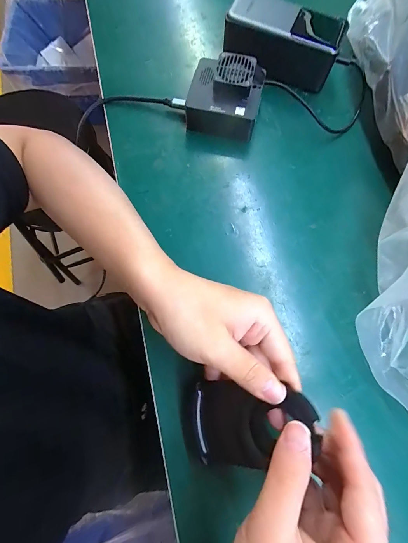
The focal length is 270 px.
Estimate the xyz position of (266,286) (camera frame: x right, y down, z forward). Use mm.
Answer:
(63, 15, 269)

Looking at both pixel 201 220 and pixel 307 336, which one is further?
pixel 201 220

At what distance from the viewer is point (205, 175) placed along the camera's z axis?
304mm

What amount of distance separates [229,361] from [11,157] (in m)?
0.26

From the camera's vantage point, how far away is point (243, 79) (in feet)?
0.93

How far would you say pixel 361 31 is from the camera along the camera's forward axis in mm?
320

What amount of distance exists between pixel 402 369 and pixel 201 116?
0.32m

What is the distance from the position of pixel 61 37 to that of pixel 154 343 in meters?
1.90

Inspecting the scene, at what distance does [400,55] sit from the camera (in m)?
0.27

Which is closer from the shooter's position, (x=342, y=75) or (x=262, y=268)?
(x=262, y=268)

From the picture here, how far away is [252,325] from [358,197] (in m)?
0.21

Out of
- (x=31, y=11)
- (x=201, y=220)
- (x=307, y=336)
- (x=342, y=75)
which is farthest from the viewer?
(x=31, y=11)

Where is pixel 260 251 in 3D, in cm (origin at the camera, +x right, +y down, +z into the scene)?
(5.8, -2.1, 28.0)

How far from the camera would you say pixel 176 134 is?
319 mm

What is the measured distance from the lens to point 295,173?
30.4 cm

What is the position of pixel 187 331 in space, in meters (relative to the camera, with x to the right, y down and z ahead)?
(-0.011, 0.038, 0.171)

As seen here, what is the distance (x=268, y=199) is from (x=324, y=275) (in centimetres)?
10.0

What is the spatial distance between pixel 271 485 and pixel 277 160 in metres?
0.29

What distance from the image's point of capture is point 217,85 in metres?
0.29

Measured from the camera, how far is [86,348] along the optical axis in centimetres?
36.8

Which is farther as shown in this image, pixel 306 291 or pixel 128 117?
pixel 128 117

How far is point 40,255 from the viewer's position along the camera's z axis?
857 mm

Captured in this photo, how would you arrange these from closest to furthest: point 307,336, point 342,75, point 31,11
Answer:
point 307,336, point 342,75, point 31,11
